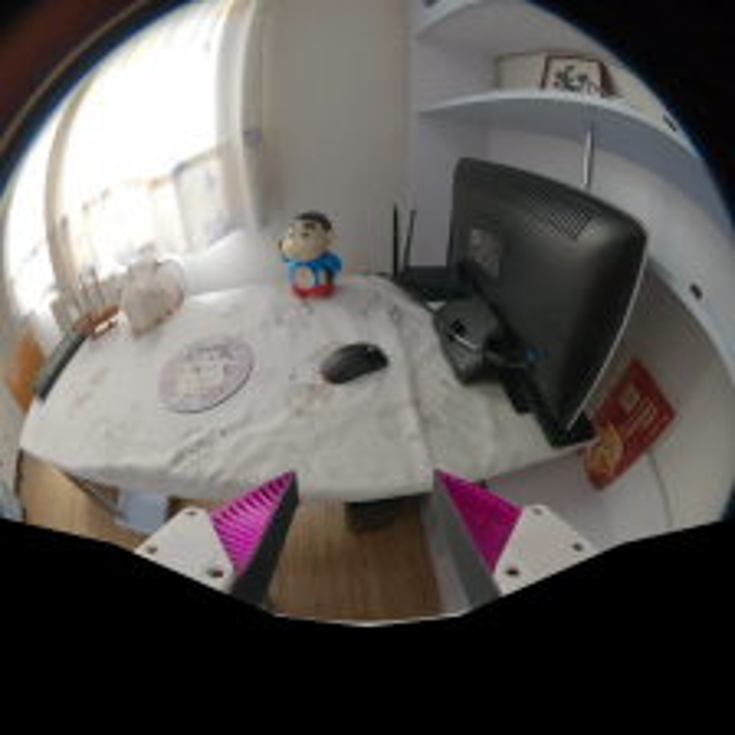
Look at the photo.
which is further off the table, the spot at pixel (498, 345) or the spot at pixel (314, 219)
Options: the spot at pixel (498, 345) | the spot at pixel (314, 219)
the spot at pixel (314, 219)
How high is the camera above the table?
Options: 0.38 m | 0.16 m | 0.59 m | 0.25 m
0.38 m
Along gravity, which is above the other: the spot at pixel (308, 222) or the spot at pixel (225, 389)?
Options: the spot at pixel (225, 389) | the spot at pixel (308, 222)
the spot at pixel (308, 222)
